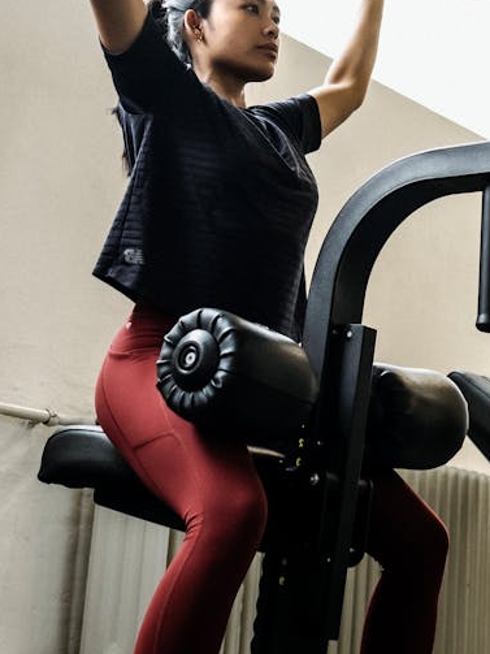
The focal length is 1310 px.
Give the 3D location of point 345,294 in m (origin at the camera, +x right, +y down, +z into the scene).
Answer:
(0.11, -0.04, 1.49)

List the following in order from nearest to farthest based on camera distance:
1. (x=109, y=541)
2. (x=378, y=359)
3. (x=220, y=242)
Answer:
1. (x=220, y=242)
2. (x=109, y=541)
3. (x=378, y=359)

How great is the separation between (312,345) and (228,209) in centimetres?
25

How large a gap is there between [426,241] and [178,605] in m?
1.98

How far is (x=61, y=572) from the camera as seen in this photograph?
236 centimetres

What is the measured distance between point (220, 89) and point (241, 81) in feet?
0.12

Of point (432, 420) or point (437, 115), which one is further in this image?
point (437, 115)

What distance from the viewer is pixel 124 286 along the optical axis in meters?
1.60

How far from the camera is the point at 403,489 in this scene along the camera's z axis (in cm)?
169

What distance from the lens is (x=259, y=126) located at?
178 centimetres

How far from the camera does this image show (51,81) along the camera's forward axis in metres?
2.41

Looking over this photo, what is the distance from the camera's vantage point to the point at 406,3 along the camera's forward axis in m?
3.46

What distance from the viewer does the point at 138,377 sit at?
5.07 ft

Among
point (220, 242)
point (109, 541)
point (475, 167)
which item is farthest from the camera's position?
point (109, 541)

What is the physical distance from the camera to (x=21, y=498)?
2306 millimetres

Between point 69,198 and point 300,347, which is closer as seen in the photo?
point 300,347

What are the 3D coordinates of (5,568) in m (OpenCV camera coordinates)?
(-0.41, 0.41, 2.26)

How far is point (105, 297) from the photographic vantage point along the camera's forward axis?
2.48 meters

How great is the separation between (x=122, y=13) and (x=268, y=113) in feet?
1.32

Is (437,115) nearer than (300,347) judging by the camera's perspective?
No

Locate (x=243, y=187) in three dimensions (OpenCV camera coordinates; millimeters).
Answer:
(-2, -177, 1661)

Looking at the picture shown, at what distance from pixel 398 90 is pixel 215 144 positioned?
180 cm

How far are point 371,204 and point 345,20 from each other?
187 cm
